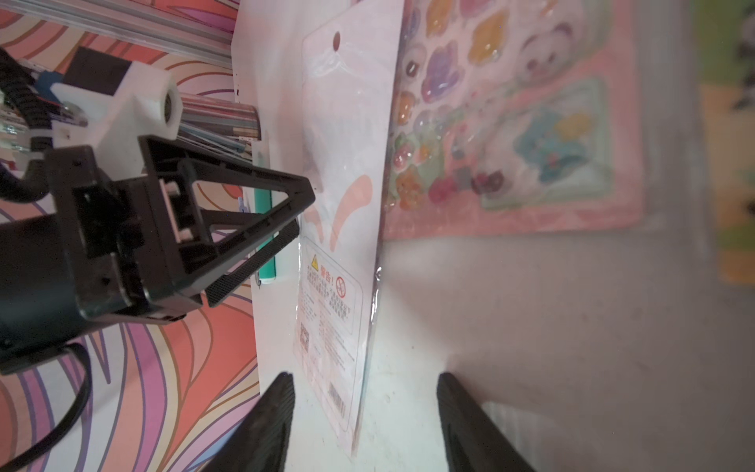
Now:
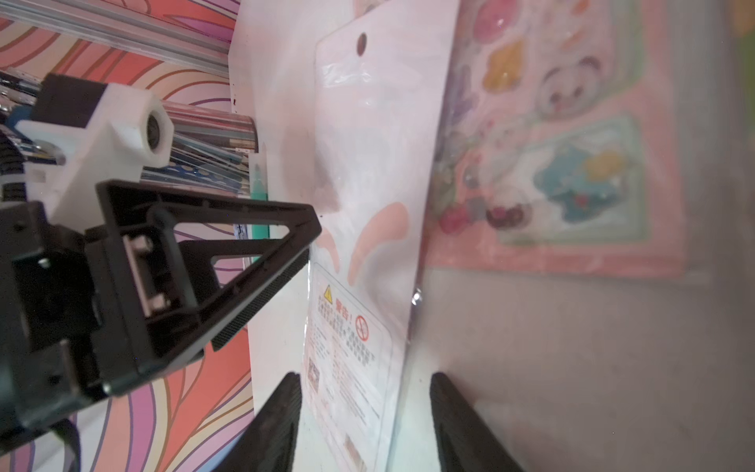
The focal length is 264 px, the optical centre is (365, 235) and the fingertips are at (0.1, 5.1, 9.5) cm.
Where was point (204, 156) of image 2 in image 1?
[209, 145]
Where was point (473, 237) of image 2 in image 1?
[459, 205]
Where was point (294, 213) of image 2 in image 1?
[293, 182]
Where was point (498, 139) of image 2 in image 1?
[481, 109]
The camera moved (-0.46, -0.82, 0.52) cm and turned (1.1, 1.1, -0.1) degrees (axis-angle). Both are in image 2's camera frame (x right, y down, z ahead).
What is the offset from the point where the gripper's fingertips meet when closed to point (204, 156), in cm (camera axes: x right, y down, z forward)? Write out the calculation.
In image 1: (209, 145)
Lens distortion: small
With the camera's turn undone = (209, 145) rotated by (-1.1, -1.1, 0.1) degrees = (203, 149)
Shift in y = 149 - 156 = -7 px, too small to triangulate
Depth by eye: about 26.2 cm
Right of the camera: about -15.9 cm
Down from the camera: about -7.3 cm
From the fingertips = (right, down, depth) - fingertips = (-15.9, -7.3, 26.2) - (0.1, 5.1, 9.5) = (-16.0, -12.4, 16.7) cm
Between the fingers? no
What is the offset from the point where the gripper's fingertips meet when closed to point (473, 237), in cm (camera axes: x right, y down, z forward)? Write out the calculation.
In image 1: (459, 205)
Lens distortion: small, but non-square pixels can throw off triangulation
Depth by eye: about 8.6 cm
Right of the camera = (x - centre x) * depth / focal length = (473 - 365) * 8.6 / 264 = 3.5 cm
Down from the camera = (y - centre y) * depth / focal length = (237 - 235) * 8.6 / 264 = 0.1 cm
From the fingertips = (right, down, depth) - fingertips = (3.5, 0.1, 8.6) - (0.1, 5.1, 9.5) = (3.4, -5.0, -0.9) cm
Between the fingers? no
